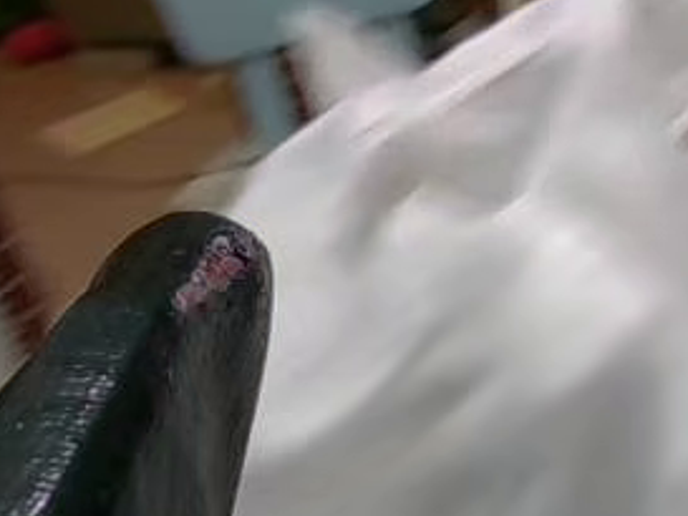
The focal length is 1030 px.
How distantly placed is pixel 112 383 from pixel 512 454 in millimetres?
181

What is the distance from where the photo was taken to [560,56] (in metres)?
0.40

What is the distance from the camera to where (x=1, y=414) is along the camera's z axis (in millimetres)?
69

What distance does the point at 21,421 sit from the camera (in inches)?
2.65

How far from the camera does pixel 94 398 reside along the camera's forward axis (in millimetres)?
68

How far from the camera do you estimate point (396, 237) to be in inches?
12.22

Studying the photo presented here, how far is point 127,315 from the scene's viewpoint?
77 mm

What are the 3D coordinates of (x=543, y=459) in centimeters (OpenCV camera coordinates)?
(4.7, 4.7, 23.9)

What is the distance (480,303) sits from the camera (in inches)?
10.65

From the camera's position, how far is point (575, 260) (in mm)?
284

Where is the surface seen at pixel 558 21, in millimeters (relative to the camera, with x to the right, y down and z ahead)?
(91, -101, 425)

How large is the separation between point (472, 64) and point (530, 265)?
14.5 cm

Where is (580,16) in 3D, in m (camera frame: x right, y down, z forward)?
(0.102, -0.104, 0.428)

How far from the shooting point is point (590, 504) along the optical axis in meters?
0.24
